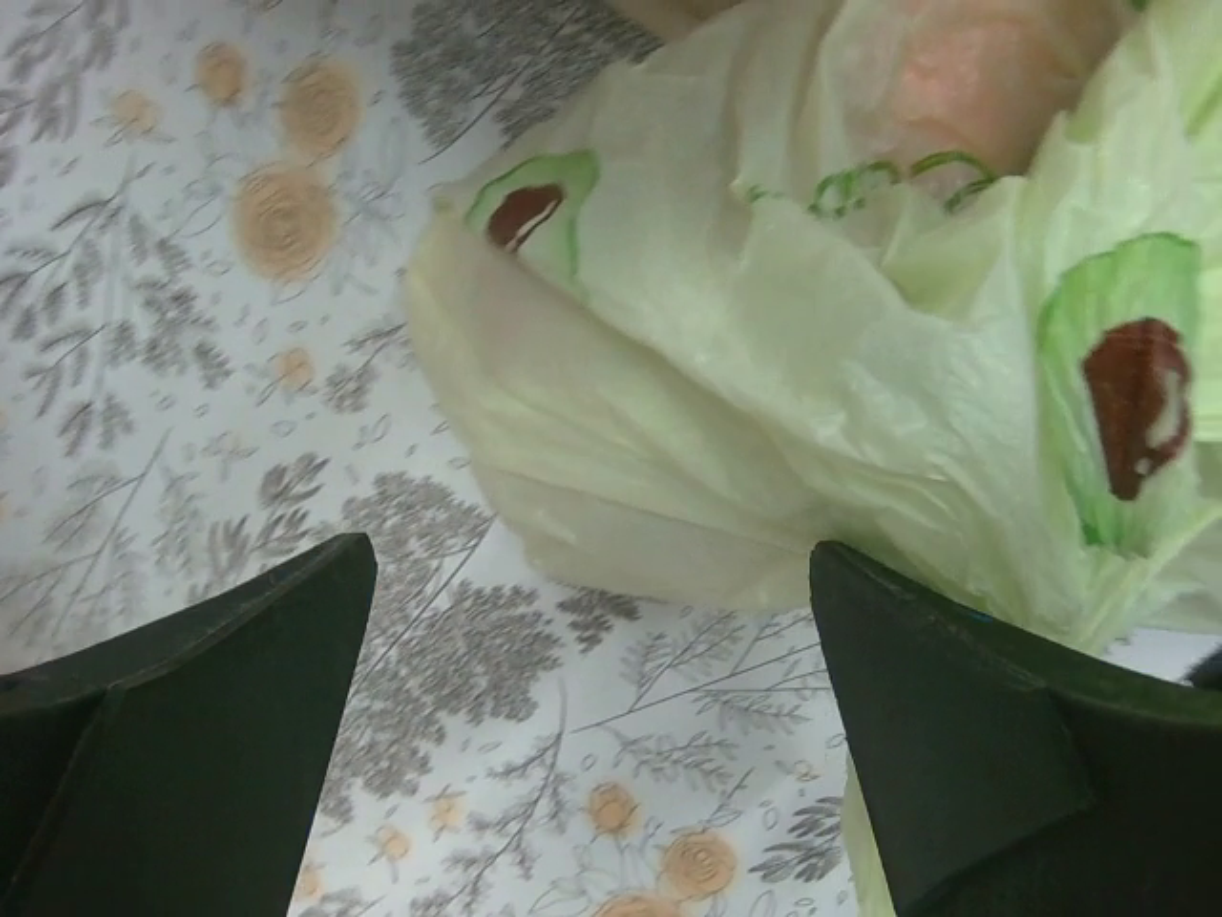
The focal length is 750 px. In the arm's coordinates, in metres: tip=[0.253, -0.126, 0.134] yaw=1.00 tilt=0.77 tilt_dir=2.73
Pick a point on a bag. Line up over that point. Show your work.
Bag: at (909, 411)
Going straight down, the gripper lands at: (642, 477)
Error right in the picture ≈ 0.053 m
Error up in the picture ≈ 0.030 m
Picture right, in the arm's axes = (cos(yaw), sin(yaw)) = (cos(1.00), sin(1.00)) = (0.540, 0.841)
Picture up, in the arm's axes = (-sin(yaw), cos(yaw)) = (-0.841, 0.540)
Move = error right × picture right + error up × picture up = 0.053 × (0.540, 0.841) + 0.030 × (-0.841, 0.540) = (0.003, 0.061) m
Target = tip + move = (0.253, -0.126) + (0.003, 0.061) = (0.256, -0.065) m
Length of the move = √(0.003² + 0.061²) = 0.061 m
Lined up before the move (within 0.02 m)? 0.061 ≥ 0.02, so no
